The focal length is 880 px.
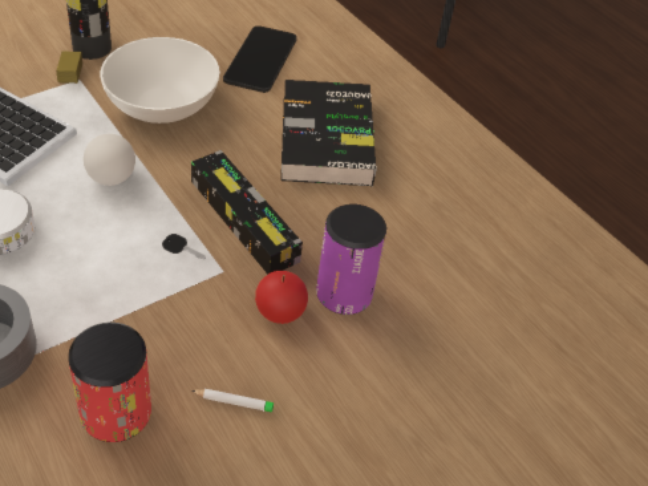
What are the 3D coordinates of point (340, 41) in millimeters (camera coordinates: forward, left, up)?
(1382, -26, 318)

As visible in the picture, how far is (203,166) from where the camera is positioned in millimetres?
1107

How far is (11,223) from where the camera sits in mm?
1014

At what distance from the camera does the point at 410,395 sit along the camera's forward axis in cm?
95.6

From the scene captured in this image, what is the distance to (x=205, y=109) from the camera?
1242 mm

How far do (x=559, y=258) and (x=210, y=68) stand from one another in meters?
0.541

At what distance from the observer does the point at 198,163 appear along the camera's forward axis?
1110 mm

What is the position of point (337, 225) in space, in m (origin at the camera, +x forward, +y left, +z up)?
(0.945, -0.015, 0.019)

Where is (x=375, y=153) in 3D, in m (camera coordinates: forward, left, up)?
(1.166, -0.067, 0.119)

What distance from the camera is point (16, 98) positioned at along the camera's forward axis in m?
1.198

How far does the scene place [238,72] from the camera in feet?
4.243

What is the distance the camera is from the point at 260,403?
91.7cm

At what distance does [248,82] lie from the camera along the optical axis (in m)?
1.279
